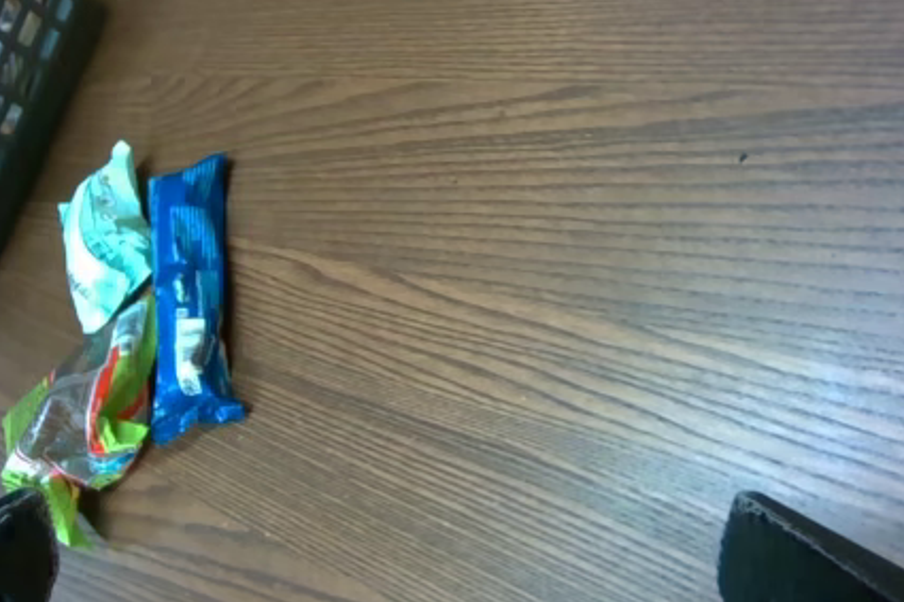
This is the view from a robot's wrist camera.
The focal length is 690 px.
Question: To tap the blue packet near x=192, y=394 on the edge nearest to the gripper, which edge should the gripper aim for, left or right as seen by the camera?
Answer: Right

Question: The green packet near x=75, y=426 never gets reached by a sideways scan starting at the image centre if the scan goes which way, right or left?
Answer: Right

